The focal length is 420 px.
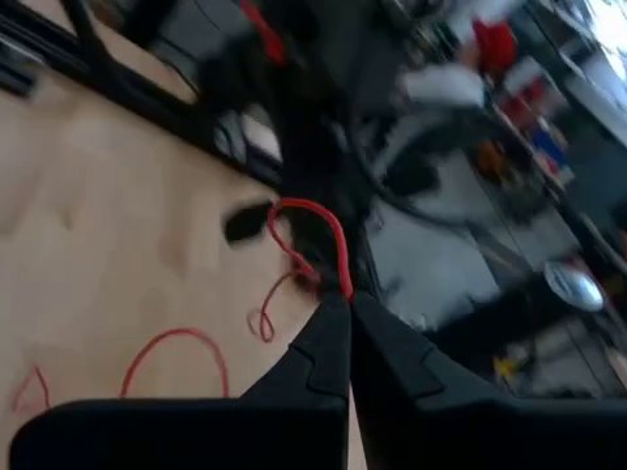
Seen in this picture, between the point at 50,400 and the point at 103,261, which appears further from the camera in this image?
the point at 103,261

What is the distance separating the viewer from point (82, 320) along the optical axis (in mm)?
383

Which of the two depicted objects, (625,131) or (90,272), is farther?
(625,131)

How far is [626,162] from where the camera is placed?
4204mm

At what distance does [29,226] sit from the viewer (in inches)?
15.81

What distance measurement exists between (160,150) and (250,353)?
315 mm

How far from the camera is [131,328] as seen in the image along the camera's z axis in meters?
0.412

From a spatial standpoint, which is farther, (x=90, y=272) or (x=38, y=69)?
(x=38, y=69)

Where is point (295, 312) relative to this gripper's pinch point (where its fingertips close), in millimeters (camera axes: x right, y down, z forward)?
(-34, 90, 485)

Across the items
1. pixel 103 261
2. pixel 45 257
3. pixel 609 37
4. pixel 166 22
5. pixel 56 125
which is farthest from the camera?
pixel 609 37

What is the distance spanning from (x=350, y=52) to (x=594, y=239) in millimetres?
2856

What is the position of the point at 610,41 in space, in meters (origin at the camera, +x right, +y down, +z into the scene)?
(2.928, -1.912, 4.195)

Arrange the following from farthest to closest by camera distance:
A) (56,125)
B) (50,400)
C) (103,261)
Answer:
(56,125) → (103,261) → (50,400)

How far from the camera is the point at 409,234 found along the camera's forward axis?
3352 millimetres

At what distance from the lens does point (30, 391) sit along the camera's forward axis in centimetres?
32.3

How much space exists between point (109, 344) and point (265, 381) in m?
0.382

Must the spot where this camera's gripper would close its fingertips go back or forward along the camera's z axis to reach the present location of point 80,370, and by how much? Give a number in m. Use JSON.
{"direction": "forward", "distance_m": 0.248}

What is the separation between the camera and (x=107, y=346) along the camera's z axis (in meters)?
0.386

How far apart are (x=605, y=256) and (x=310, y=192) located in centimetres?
277.3

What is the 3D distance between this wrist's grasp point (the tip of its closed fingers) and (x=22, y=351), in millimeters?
341

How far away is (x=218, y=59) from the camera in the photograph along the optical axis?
0.582m

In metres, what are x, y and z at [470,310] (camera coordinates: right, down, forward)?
(0.411, 0.197, 1.112)

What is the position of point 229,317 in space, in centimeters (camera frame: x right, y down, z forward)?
(-10.1, 9.9, 50.5)

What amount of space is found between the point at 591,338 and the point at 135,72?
105.54 inches

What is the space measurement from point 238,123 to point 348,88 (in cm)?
47.9

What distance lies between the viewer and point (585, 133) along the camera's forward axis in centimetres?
437.4

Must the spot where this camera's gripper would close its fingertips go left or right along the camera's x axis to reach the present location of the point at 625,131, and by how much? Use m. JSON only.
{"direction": "right", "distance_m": 3.066}
